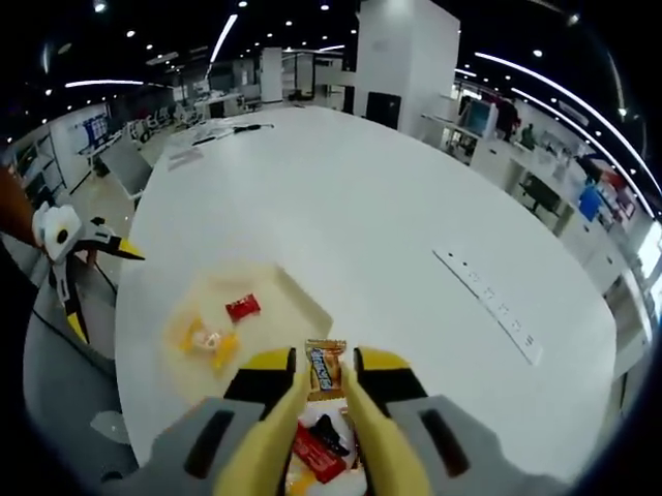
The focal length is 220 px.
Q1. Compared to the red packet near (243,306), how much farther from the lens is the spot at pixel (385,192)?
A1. about 24.2 centimetres

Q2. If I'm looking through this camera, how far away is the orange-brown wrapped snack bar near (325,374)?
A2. about 10.8 centimetres

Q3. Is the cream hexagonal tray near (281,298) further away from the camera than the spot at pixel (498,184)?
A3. no

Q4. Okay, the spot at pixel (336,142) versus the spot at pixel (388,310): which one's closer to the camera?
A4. the spot at pixel (388,310)

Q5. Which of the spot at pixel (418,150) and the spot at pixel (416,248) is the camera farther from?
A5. the spot at pixel (418,150)

